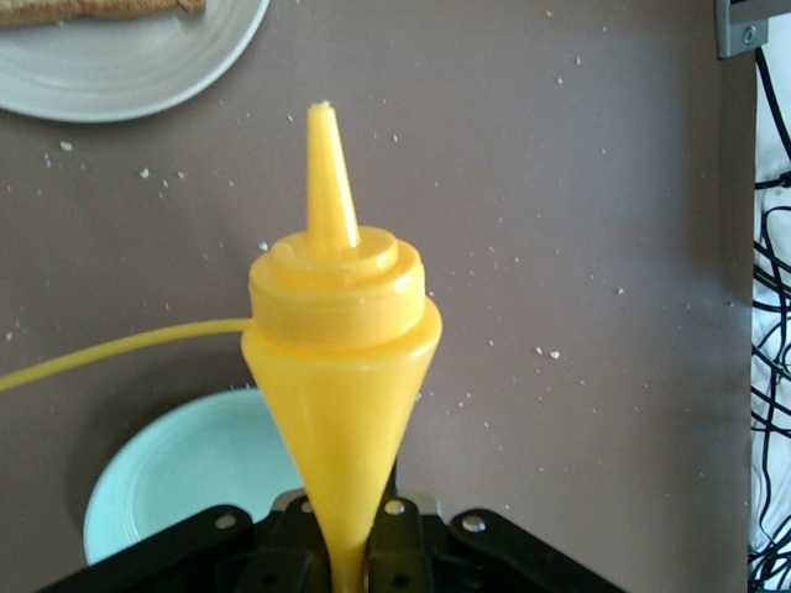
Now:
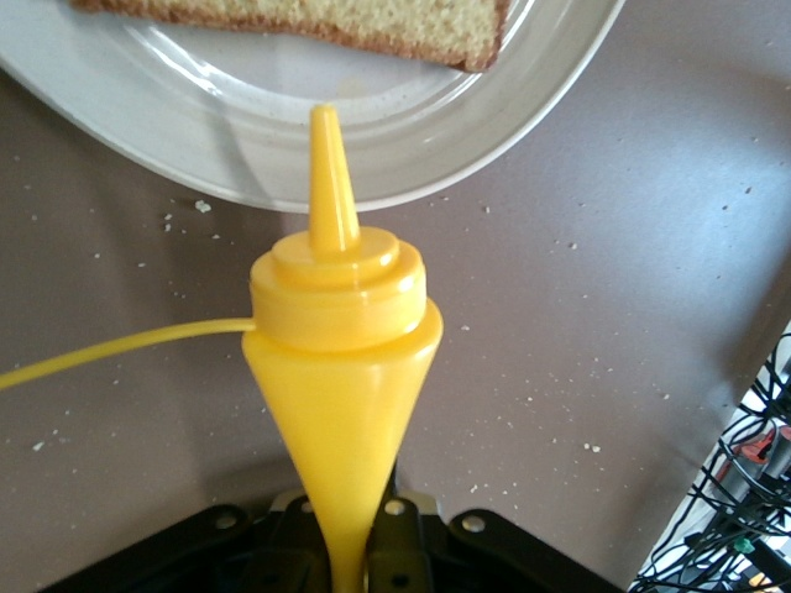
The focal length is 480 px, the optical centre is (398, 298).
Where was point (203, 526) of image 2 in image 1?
on the gripper
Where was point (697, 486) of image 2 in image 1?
[763, 417]
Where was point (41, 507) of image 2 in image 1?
[19, 393]
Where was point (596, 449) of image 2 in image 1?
[557, 356]
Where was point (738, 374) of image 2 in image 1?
[719, 263]
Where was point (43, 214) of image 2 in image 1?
out of view
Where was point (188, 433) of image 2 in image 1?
[109, 330]
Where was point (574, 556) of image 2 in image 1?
[616, 506]
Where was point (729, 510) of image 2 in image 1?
out of view
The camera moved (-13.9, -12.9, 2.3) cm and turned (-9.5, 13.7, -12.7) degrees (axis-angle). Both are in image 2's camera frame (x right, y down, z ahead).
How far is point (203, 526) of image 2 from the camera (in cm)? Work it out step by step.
In image 1: it moves with the camera, so can't triangulate
Estimated depth ≈ 10.7 cm
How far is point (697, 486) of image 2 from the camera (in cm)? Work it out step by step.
In image 1: (763, 417)
Lens distortion: small
Corrected for the turn = (763, 417) rotated by (9.5, -13.7, 12.7) degrees = (579, 379)
Shift in x = 579 - 697 = -118 px
Pixels from centre = 579 - 398 = 181 px
Depth = (focal length · move right - pixels from centre · move ahead) / shift = (480 · (-13.9) - 181 · 2.3) / (-118) = (-6672 - 416.3) / (-118) = -7088.3 / (-118) = 60.1 cm
